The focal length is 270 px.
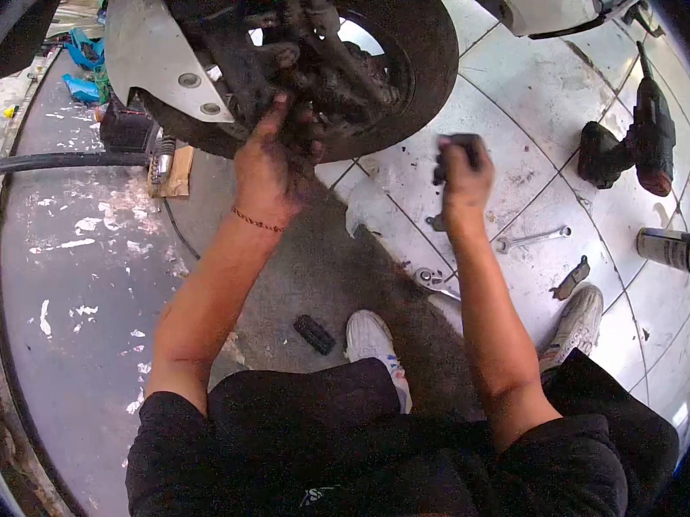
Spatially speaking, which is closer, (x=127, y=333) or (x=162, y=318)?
(x=162, y=318)

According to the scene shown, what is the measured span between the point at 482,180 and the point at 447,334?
0.35 meters

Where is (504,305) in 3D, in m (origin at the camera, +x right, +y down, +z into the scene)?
(0.194, 0.057, 0.277)

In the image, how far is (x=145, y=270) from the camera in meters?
0.68

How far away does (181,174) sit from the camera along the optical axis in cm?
74.9

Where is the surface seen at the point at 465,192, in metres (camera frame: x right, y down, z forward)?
(0.130, -0.070, 0.258)

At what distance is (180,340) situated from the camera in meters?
0.24

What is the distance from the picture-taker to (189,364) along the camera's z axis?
0.740 ft

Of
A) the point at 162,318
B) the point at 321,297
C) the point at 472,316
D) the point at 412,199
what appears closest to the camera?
the point at 162,318

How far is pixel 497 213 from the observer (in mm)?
434

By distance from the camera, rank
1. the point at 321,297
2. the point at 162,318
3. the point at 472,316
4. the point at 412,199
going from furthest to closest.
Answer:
the point at 321,297 > the point at 412,199 > the point at 472,316 > the point at 162,318

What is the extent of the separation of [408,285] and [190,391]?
427mm

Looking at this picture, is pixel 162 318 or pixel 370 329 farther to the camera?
pixel 370 329

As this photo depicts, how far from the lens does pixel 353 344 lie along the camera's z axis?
0.55 m

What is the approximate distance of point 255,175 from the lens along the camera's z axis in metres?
0.22

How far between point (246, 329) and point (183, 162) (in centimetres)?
59.8

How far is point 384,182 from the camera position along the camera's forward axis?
1.682 ft

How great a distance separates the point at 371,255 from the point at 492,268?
0.29m

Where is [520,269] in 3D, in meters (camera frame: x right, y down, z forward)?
(0.337, 0.021, 0.427)

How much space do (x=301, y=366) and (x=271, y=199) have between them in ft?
1.78

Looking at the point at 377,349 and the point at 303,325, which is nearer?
the point at 377,349

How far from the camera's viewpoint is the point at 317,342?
0.63 metres

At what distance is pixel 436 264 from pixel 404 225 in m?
0.10
